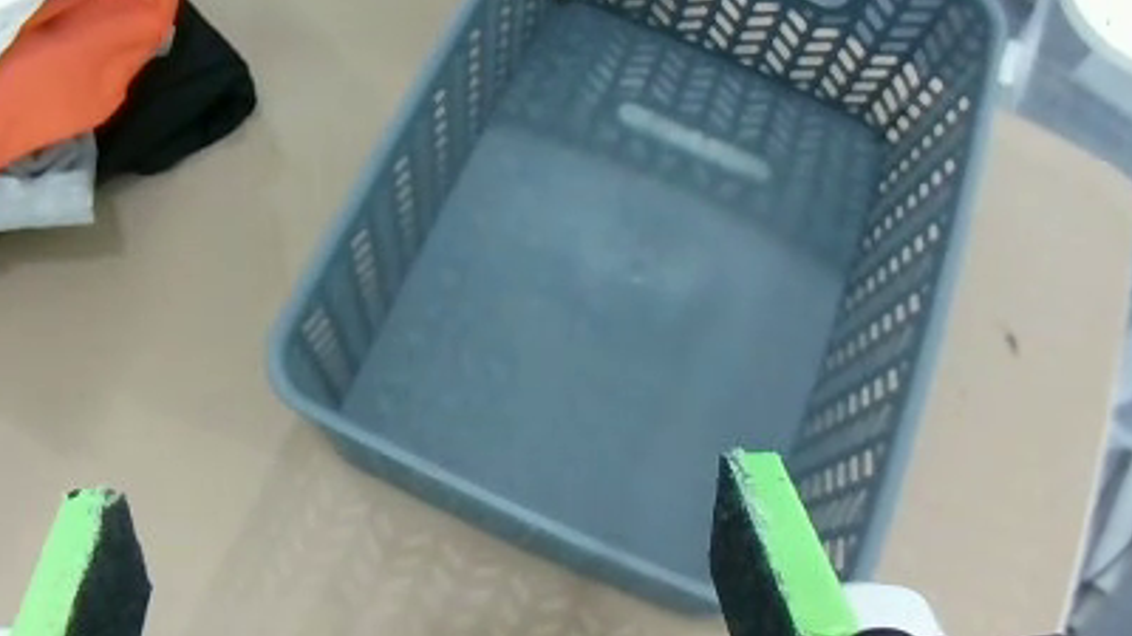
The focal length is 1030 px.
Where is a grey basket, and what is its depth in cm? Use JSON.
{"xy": [646, 236], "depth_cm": 50.3}
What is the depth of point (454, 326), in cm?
47.9
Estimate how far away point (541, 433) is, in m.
0.460
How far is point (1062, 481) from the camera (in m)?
0.461
